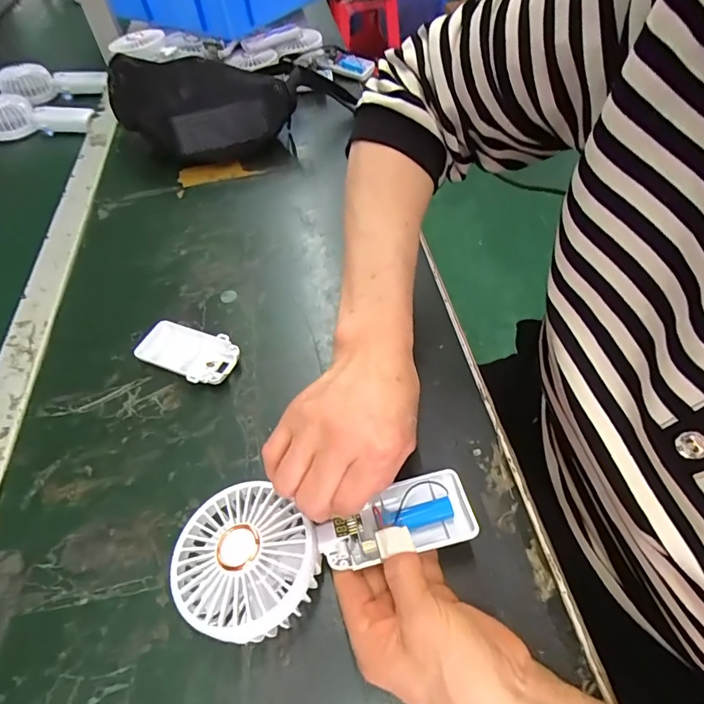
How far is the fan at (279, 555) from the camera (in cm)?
26.9
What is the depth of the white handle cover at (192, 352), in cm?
40.3
